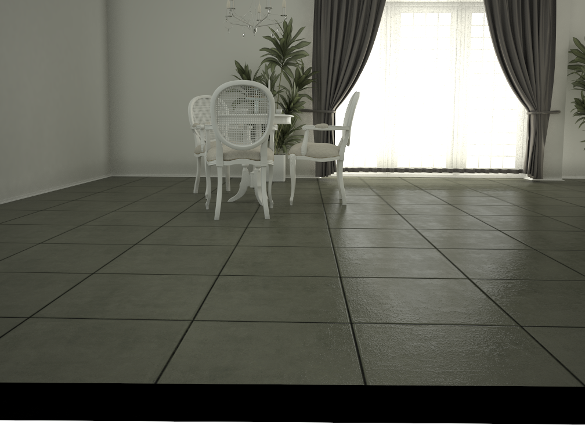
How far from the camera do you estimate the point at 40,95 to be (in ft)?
17.4

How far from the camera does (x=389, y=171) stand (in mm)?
7171

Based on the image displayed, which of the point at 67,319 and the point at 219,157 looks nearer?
the point at 67,319

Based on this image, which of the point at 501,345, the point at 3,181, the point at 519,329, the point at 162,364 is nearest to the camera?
the point at 162,364

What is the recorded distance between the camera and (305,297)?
2209 millimetres

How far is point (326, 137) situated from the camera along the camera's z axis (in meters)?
6.90

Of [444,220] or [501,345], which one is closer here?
[501,345]

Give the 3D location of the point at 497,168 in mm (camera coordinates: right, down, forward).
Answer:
(2836, -704, 7077)

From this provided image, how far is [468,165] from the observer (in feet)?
23.3

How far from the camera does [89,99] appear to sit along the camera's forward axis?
21.4 feet

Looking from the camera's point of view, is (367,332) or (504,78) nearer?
(367,332)

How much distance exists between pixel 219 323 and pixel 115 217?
2439 millimetres

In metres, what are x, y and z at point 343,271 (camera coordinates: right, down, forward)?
(0.25, 0.26, 2.60)

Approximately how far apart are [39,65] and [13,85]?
559 mm

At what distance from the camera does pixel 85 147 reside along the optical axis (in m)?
6.44

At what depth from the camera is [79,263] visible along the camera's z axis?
8.84ft

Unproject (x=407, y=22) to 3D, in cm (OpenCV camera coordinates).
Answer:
(157, -268, 680)

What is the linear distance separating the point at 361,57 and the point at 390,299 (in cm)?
515

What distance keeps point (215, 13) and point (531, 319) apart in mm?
6208

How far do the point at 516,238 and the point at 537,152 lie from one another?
13.1ft

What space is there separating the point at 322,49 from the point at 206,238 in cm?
426

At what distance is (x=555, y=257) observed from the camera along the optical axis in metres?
2.90

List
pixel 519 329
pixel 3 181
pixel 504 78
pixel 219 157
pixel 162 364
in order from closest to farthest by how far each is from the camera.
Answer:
pixel 162 364, pixel 519 329, pixel 219 157, pixel 3 181, pixel 504 78
